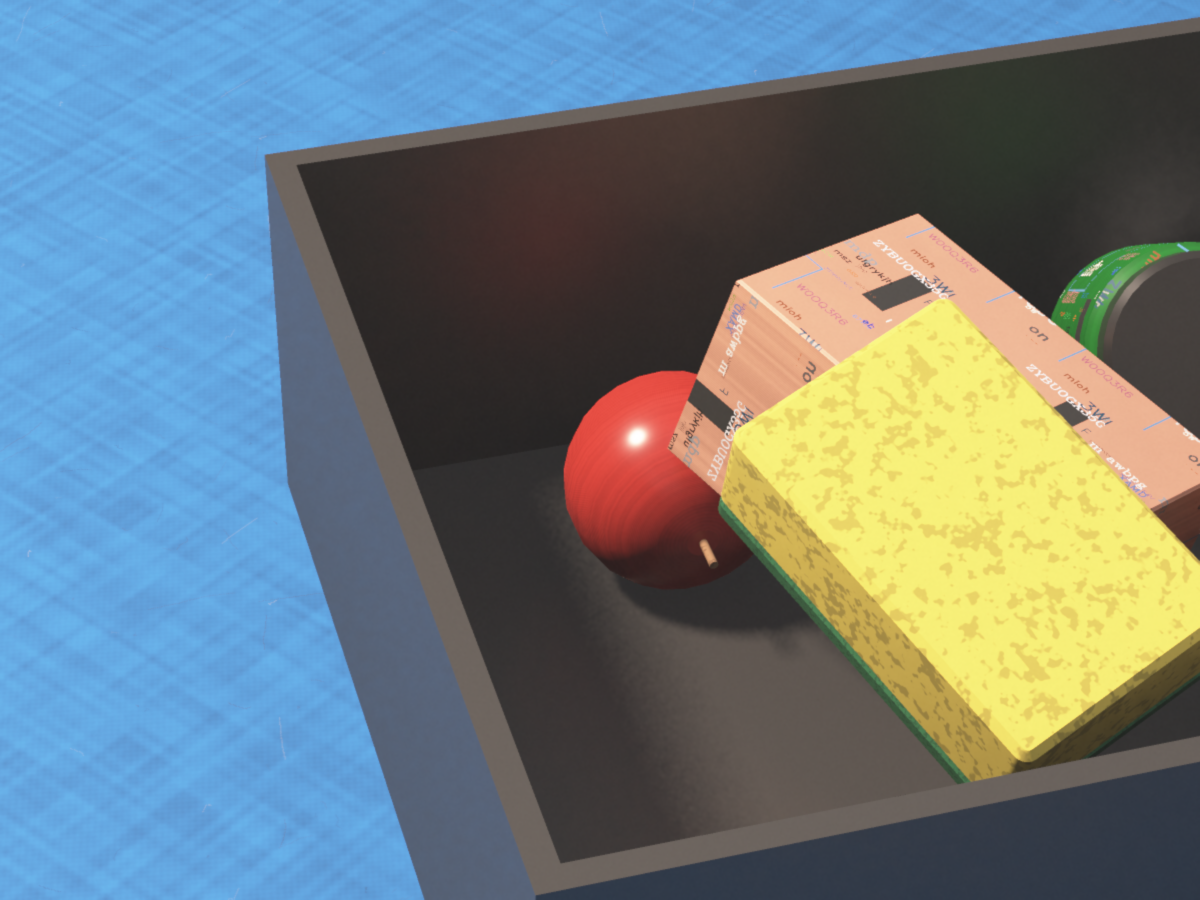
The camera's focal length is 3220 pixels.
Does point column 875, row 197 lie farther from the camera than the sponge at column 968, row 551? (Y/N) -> Y
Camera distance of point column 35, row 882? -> 85 cm
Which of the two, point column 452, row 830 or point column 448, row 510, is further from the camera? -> point column 448, row 510
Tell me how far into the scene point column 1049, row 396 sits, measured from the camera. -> 86 cm
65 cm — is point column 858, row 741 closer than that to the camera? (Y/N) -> N
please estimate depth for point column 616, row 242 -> 96 cm
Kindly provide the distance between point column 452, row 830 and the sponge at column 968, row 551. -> 14 cm
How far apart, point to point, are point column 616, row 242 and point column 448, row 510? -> 10 cm
